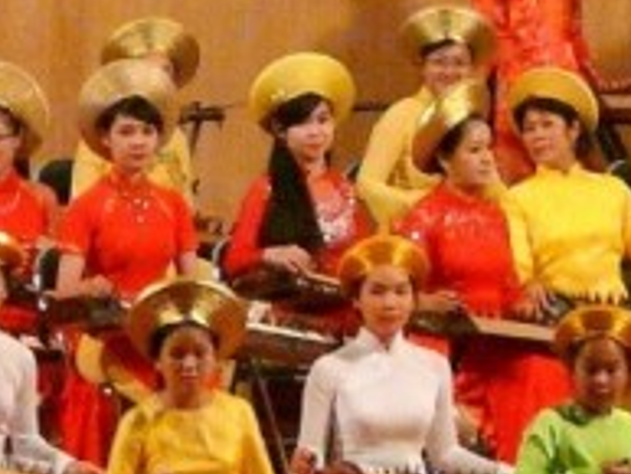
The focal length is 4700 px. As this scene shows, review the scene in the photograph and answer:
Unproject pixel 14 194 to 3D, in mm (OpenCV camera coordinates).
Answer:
(-770, -109, 12067)

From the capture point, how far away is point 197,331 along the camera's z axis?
10295 millimetres

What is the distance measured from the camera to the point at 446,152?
38.7 feet

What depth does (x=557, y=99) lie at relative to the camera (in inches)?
477

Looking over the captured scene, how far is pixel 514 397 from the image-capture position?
11.5m

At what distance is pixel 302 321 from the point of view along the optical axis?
37.1 ft

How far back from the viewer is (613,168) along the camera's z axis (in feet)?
43.6

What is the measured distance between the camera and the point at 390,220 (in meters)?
12.3

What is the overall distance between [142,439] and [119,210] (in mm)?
1578

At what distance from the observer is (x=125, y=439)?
10326 mm

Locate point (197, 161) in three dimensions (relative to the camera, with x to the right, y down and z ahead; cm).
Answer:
(-36, -23, 1446)

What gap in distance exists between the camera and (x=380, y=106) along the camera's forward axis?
14507 millimetres

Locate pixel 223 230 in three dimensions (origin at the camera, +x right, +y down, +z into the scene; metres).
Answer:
(-0.26, -0.02, 13.22)
